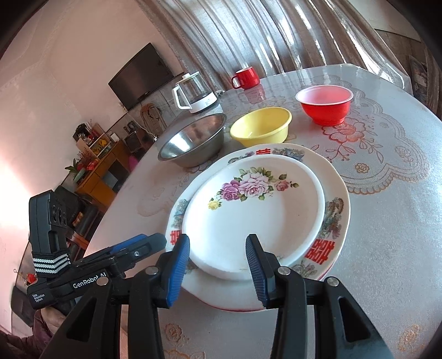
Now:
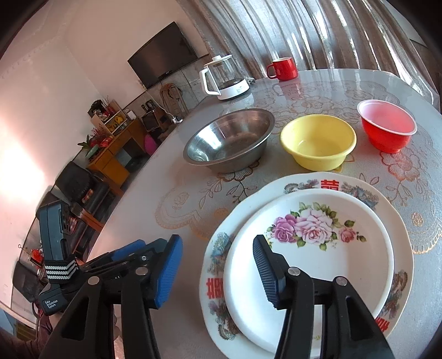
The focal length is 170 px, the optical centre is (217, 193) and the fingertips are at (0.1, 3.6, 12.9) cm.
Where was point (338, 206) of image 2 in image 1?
[271, 165]
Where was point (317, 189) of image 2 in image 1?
[252, 156]
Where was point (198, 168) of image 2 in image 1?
[171, 168]
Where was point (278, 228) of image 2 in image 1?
[225, 191]
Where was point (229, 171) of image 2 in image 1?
[194, 164]
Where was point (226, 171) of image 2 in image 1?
[192, 165]
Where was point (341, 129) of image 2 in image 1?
[279, 114]
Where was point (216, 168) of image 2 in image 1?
[182, 163]
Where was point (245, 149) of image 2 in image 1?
[203, 142]
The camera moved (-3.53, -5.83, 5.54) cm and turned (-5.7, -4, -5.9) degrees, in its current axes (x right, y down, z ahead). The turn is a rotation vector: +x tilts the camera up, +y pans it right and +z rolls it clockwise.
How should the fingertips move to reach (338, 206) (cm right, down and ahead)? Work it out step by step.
In image 1: (271, 165)
Lens distortion: large, but it has little effect on this depth
With the camera's turn undone = (271, 165) rotated by (5.7, 4, 5.9) degrees = (289, 153)
Disparity in y = 153 - 206 = -53 px
Pixels from centre = 153 - 193 = -40 px
Depth = (focal length * move down - pixels from centre * move ahead) / disparity = (170 * (-5.83) - (-40) * 5.54) / (-53) = (-991.1 - (-221.6)) / (-53) = -769.5 / (-53) = 14.5 cm
Right of the camera ~ 12.8 cm
Down from the camera ~ 1.4 cm
Offset = (right, down, depth) - fingertips = (12.8, 1.4, 14.5) - (0.1, 3.6, 12.9) = (12.7, -2.2, 1.6) cm
Between the fingers? no
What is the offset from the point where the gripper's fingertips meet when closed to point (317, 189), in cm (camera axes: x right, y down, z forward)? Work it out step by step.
In image 1: (252, 156)
Lens distortion: too large to triangulate
Estimated depth ~ 14.9 cm
Right of the camera ~ 10.0 cm
Down from the camera ~ -0.3 cm
Offset = (right, down, depth) - fingertips = (10.0, -0.3, 14.9) - (0.1, 3.6, 12.9) = (9.9, -3.9, 2.0) cm
Between the fingers? no
